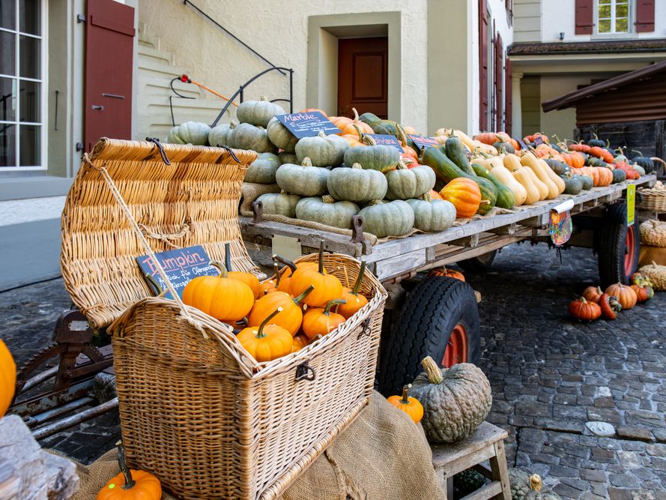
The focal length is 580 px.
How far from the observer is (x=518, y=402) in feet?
11.3

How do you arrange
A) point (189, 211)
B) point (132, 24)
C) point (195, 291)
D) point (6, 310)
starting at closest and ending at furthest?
point (195, 291), point (189, 211), point (6, 310), point (132, 24)

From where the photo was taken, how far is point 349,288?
6.66 feet

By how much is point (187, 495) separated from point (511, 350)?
3371mm

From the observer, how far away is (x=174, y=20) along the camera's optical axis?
9.33 metres

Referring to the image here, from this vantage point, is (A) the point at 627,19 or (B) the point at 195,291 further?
(A) the point at 627,19

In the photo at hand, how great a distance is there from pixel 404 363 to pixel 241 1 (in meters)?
7.88

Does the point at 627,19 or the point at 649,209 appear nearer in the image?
the point at 649,209

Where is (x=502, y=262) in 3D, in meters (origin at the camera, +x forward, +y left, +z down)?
(7.91, -2.33, 0.17)

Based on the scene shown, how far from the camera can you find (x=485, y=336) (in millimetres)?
4775

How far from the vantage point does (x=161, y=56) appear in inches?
354

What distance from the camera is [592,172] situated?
19.0 ft

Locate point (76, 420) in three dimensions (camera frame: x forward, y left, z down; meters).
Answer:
(2.13, 0.94, 0.63)

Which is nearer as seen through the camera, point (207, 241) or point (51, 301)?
point (207, 241)

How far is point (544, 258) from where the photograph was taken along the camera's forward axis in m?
8.22

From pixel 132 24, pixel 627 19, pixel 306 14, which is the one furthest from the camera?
pixel 627 19

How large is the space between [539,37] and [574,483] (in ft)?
48.4

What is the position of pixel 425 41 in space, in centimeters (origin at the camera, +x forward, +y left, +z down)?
(815, -131, -294)

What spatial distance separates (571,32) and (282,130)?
14.5 metres

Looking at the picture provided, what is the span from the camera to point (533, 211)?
12.2ft

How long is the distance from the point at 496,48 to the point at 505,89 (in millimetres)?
2347

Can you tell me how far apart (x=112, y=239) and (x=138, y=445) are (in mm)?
719

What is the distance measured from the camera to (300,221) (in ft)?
8.48
